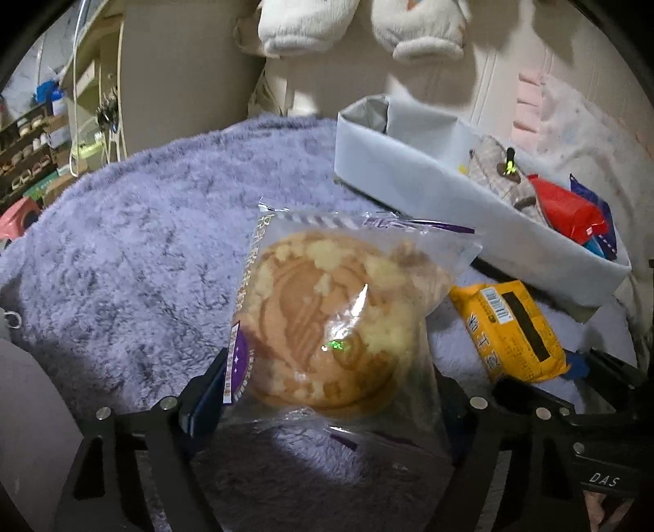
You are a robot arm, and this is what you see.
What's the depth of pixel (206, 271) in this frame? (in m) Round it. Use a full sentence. In this image, the depth of pixel (206, 271) is roughly 0.15 m.
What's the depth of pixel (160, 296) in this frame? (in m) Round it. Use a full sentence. In this image, the depth of pixel (160, 296) is roughly 0.13 m.
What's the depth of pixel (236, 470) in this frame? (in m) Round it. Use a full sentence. In this image, the depth of pixel (236, 470) is roughly 0.08 m.
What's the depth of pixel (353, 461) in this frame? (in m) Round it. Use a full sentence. In this image, the depth of pixel (353, 461) is roughly 0.09 m.
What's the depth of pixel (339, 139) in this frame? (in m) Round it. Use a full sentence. In this image, the depth of pixel (339, 139) is roughly 0.20 m.
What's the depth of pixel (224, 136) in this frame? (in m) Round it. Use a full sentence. In this image, the depth of pixel (224, 136) is roughly 0.29 m.
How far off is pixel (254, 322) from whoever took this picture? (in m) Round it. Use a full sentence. The distance from the camera to pixel (254, 322) is 0.09 m.
